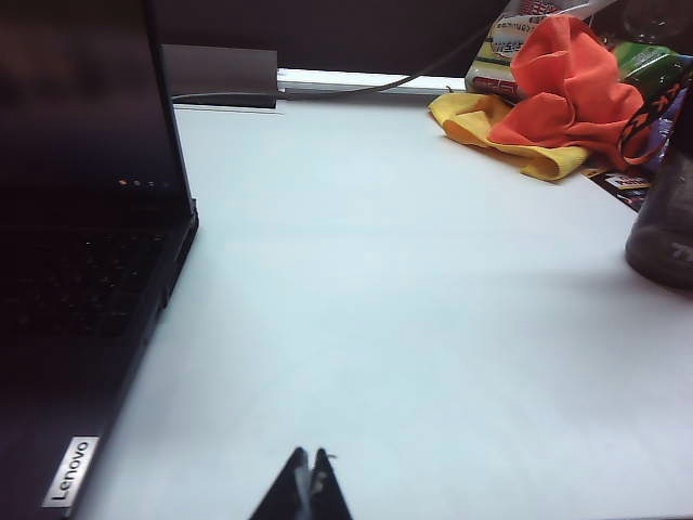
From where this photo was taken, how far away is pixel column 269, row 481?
223 mm
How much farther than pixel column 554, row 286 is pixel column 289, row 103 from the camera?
325 mm
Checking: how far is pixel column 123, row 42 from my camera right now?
287 mm
